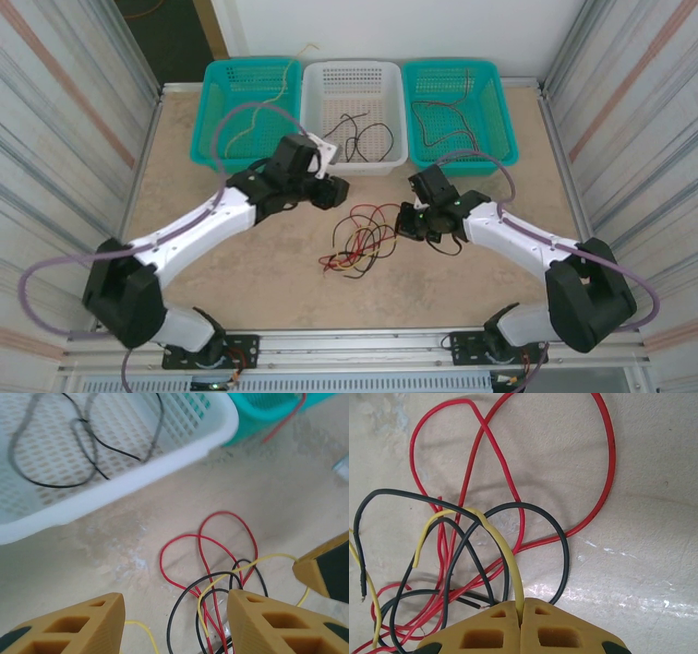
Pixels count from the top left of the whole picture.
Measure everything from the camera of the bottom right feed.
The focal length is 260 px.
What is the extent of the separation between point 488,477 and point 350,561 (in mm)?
195

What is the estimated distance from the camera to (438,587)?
205 millimetres

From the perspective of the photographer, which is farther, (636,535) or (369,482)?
(369,482)

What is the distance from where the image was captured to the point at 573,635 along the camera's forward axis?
0.071 m

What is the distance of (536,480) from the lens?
15.1 centimetres

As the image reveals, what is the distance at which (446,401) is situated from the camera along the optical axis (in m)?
0.166

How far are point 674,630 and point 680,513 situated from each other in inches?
2.43

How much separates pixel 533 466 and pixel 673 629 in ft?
0.378

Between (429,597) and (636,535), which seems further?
(429,597)

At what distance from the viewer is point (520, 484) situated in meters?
0.156

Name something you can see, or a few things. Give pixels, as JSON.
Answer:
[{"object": "red cable", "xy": [611, 449]}, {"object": "black cable", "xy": [564, 543]}, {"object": "yellow cable", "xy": [502, 543]}]

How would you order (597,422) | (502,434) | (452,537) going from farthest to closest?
(452,537) > (502,434) > (597,422)

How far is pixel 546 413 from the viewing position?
140 millimetres

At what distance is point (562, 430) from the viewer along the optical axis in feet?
0.452

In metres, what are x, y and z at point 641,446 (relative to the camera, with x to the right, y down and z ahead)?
(0.057, -0.037, 0.123)

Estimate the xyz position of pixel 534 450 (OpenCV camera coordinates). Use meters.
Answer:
(0.006, -0.042, 0.147)

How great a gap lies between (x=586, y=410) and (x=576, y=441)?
0.016 metres

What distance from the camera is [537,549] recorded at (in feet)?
0.524
